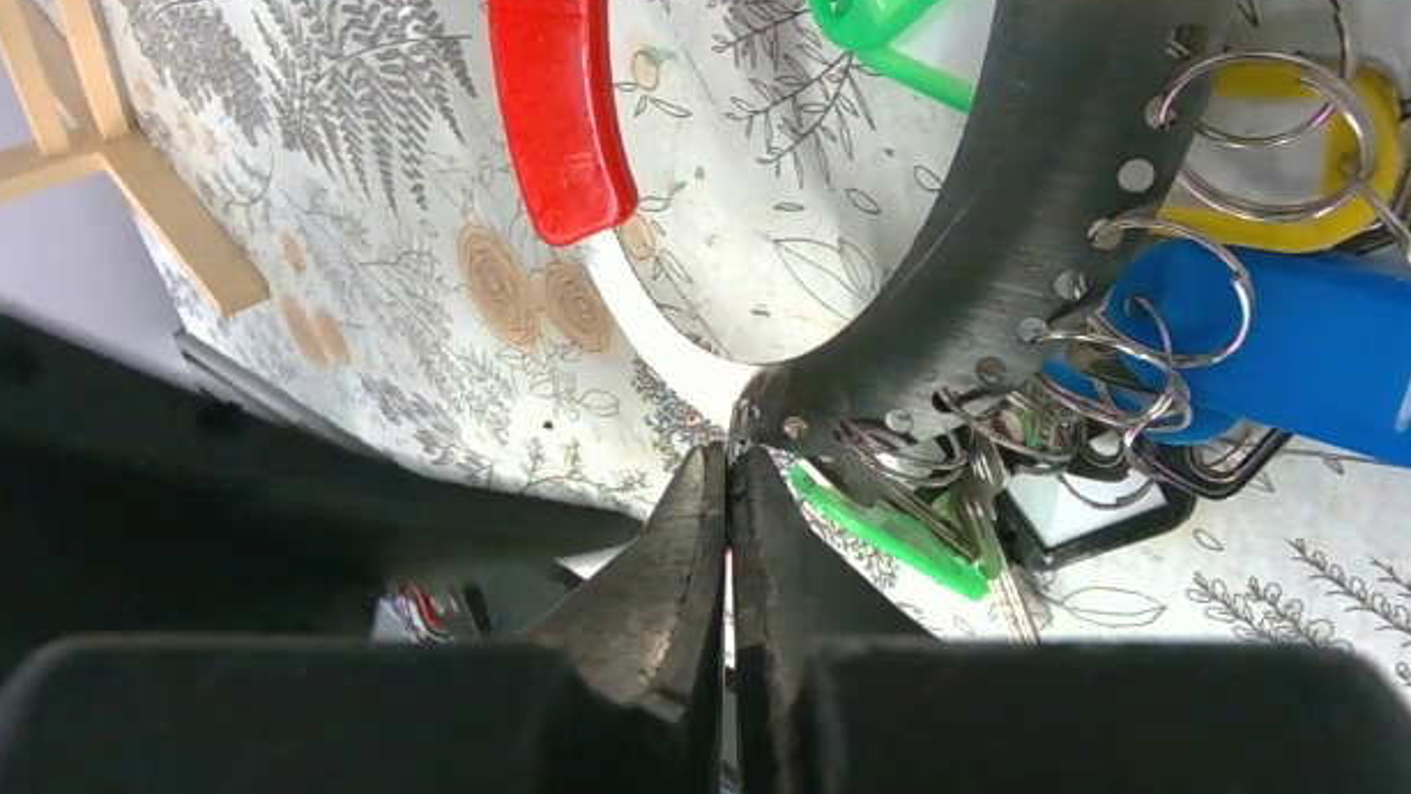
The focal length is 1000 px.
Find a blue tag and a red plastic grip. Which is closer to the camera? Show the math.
Blue tag: pixel (1356, 353), depth ~ 11.6 cm
Red plastic grip: pixel (590, 185), depth ~ 14.2 cm
Comparison: 11.6 < 14.2
Answer: blue tag
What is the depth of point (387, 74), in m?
0.285
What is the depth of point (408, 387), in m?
0.393
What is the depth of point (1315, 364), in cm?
11.9
